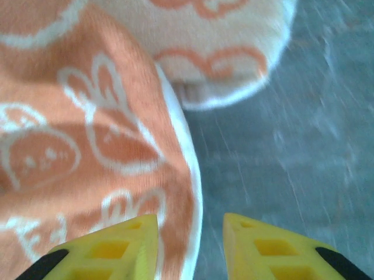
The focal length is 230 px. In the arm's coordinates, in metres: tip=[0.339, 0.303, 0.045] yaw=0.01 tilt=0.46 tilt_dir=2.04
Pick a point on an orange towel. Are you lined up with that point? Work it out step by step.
Orange towel: pixel (88, 146)
Spot straight below the gripper: (199, 205)
Offset right in the image ~ -0.065 m
Offset up in the image ~ 0.029 m
Image right, in the arm's axes = (cos(yaw), sin(yaw)) = (cos(0.01), sin(0.01)) = (1.000, 0.010)
Image up, in the arm's axes = (-sin(yaw), cos(yaw)) = (-0.010, 1.000)
Move = offset right * image right + offset up * image up = -0.065 * (1.000, 0.010) + 0.029 * (-0.010, 1.000) = (-0.065, 0.028) m
Goal = tip + move = (0.339, 0.303) + (-0.065, 0.028) = (0.274, 0.331) m
Length of the move = sqrt((-0.065)**2 + 0.028**2) = 0.071 m
Lined up (within 0.02 m)? 0.071 >= 0.02, so no
